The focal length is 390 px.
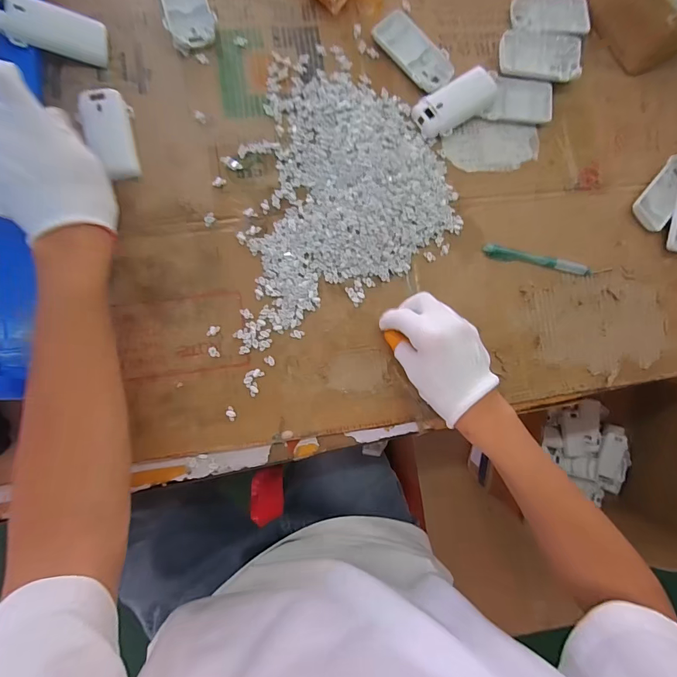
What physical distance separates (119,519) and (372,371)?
25.5cm

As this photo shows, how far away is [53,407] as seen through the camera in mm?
289

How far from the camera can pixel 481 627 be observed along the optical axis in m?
0.333

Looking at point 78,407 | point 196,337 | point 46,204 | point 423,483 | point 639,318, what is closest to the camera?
point 78,407

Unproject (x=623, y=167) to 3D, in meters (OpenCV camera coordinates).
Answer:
(0.334, -0.200, 0.451)

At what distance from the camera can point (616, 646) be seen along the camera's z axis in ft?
0.912

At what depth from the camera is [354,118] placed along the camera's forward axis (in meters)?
0.414

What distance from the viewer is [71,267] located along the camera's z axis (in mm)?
313

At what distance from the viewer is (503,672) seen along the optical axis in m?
0.272

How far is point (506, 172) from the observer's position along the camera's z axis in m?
0.445

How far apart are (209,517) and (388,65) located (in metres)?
0.584

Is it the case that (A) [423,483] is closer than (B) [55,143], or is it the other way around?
(B) [55,143]

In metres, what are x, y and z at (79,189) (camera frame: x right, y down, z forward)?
(-0.216, -0.124, 0.335)

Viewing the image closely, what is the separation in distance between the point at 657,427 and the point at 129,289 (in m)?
0.900

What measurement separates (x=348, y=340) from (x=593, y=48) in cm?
45.7

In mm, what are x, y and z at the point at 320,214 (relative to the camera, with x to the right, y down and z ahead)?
(-18, -129, 411)

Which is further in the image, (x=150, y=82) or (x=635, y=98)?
(x=635, y=98)

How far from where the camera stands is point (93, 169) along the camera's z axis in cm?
34.3

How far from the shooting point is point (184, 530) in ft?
1.582

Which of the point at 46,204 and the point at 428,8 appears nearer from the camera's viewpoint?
the point at 46,204

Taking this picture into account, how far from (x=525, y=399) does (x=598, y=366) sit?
0.317ft

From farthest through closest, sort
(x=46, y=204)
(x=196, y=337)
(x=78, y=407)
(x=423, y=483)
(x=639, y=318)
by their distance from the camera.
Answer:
(x=423, y=483) > (x=639, y=318) > (x=196, y=337) > (x=46, y=204) > (x=78, y=407)

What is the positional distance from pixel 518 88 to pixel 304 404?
17.03 inches
